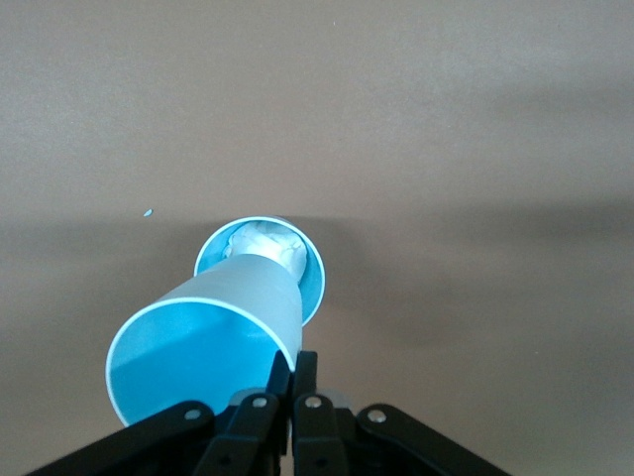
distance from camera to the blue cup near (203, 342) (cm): 19.9
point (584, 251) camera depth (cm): 31.9
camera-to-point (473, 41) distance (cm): 28.0
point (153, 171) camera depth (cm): 28.6
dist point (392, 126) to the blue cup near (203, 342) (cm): 20.2
